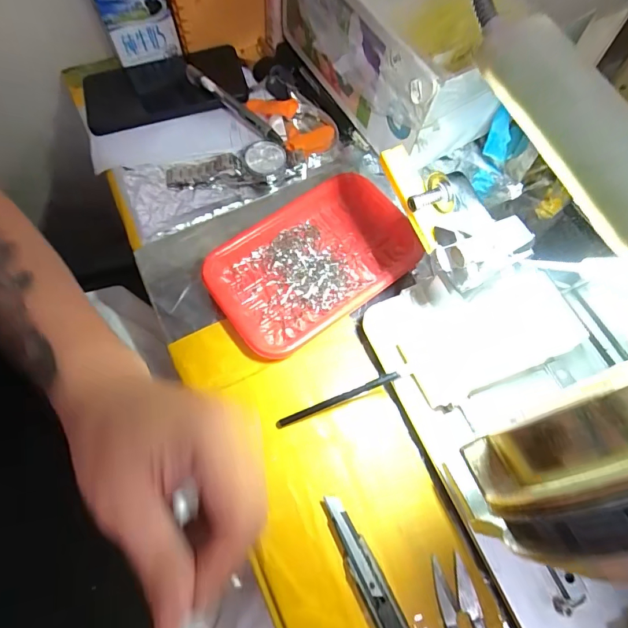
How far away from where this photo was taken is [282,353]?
1.027 feet

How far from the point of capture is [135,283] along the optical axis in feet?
1.541

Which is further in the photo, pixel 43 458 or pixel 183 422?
pixel 43 458

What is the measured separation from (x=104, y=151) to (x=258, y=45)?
0.748 feet

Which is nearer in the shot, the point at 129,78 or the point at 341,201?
the point at 341,201

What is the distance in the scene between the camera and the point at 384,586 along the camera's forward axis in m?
0.258

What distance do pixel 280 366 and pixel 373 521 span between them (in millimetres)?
122

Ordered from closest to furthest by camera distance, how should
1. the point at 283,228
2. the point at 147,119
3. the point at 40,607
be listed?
the point at 40,607 → the point at 283,228 → the point at 147,119

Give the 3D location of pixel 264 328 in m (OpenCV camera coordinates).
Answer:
(-0.039, 0.011, 0.326)

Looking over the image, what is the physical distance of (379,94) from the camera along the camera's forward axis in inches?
13.18

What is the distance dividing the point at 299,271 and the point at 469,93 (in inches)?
7.36

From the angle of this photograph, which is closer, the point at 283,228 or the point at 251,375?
the point at 251,375

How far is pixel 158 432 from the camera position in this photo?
192mm

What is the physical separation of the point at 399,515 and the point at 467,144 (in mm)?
337

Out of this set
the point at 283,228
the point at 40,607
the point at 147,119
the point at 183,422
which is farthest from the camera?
the point at 147,119

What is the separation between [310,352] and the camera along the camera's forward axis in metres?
0.322

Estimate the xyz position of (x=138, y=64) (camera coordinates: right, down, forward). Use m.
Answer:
(-0.201, -0.287, 0.463)

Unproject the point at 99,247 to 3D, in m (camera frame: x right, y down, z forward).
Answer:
(-0.274, -0.085, 0.524)

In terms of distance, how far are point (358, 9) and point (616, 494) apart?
34.8cm

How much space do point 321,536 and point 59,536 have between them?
161mm

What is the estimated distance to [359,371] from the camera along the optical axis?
323mm

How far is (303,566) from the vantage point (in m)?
0.265

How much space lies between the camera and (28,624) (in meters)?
0.240
